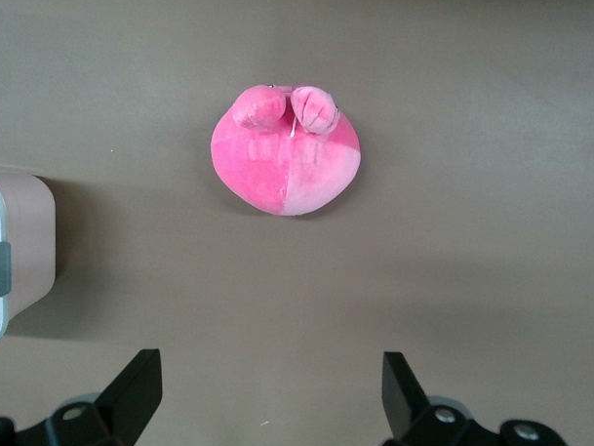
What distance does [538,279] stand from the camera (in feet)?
1.889

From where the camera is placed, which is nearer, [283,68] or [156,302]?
[283,68]

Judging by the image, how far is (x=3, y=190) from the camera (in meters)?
0.448

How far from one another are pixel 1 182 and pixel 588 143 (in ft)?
2.594

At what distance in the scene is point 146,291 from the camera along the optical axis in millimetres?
591

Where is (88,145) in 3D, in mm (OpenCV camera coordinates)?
(-308, -114, 557)

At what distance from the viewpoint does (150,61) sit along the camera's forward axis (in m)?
0.536

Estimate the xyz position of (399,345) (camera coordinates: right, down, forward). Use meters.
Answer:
(0.163, 0.196, 0.597)

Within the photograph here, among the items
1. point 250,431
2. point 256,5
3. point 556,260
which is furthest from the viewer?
point 250,431

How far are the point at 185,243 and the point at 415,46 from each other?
0.440 meters

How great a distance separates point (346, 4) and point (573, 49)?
1.065 ft

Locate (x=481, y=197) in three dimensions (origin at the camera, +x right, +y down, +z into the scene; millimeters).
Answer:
(275, -38, 558)

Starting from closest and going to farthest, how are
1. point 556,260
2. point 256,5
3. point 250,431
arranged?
point 256,5 → point 556,260 → point 250,431

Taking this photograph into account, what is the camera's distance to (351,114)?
54.3cm

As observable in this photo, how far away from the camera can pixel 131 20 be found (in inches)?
20.79

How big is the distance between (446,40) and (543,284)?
396 millimetres

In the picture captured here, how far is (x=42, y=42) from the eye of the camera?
534 mm

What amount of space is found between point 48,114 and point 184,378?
17.85 inches

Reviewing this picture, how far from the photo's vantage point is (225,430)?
2.055ft

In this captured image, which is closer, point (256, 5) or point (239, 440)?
point (256, 5)

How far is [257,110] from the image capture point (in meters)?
0.368

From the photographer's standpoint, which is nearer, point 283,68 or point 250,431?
point 283,68

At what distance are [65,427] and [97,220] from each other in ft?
1.746
